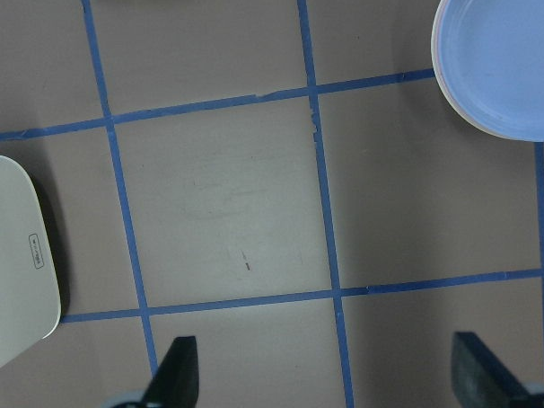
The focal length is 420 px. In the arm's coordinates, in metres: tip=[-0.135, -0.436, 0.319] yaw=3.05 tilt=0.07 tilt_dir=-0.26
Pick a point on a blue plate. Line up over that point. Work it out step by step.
Blue plate: at (504, 32)
Where the gripper would land: (320, 214)
Error right in the image ≈ 0.196 m
Error up in the image ≈ 0.192 m
Image right, in the arm's axes = (cos(yaw), sin(yaw)) = (cos(3.05), sin(3.05)) = (-0.996, 0.091)
Image up, in the arm's axes = (-sin(yaw), cos(yaw)) = (-0.091, -0.996)
Move = error right · image right + error up · image up = 0.196 · (-0.996, 0.091) + 0.192 · (-0.091, -0.996) = (-0.213, -0.173) m
Goal = tip + move = (-0.135, -0.436) + (-0.213, -0.173) = (-0.348, -0.609) m
Length of the move = √((-0.213)² + (-0.173)²) = 0.274 m
Lined up to begin with (within 0.02 m)? 0.274 ≥ 0.02, so no
